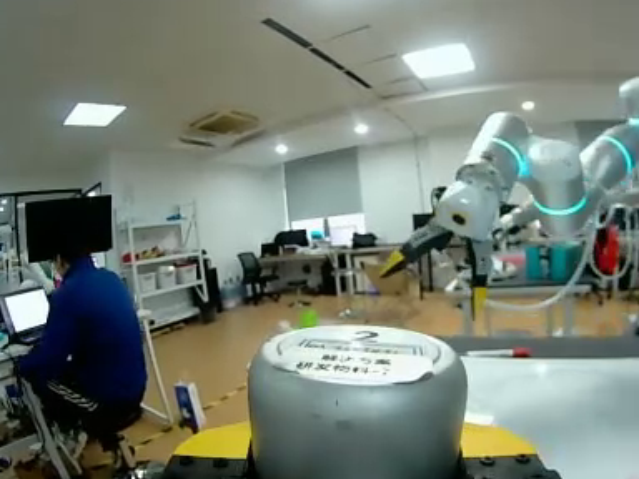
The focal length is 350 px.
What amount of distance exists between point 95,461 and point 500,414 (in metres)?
2.090

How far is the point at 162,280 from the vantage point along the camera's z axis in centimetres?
447.9

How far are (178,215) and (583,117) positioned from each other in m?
6.051

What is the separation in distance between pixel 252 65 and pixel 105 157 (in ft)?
9.302

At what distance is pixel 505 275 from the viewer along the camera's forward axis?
1.559m

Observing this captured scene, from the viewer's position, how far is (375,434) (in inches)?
2.34

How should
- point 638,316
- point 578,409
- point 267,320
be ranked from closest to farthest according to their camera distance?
point 578,409
point 638,316
point 267,320

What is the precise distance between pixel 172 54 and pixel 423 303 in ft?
13.269

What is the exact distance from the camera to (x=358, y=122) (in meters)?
4.587

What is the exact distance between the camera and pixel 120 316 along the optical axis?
124.5 cm

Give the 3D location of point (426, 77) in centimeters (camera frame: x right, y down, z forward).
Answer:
(109.0, -176.8, 337.3)

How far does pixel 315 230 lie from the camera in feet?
19.731

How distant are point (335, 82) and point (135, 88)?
6.639 ft

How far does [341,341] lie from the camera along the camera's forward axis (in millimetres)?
83

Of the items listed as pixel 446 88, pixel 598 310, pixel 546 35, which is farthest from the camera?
pixel 446 88

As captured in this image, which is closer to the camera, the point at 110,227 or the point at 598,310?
the point at 110,227

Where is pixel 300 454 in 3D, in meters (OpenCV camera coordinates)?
(-0.005, 0.044, 0.063)

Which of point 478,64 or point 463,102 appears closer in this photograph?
point 478,64

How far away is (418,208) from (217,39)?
3.853 metres

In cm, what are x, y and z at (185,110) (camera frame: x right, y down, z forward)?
(-154.0, -147.6, 362.4)

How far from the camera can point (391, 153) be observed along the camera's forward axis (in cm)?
537.2

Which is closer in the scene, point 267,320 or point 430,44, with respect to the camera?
point 430,44

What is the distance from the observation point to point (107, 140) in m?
3.882
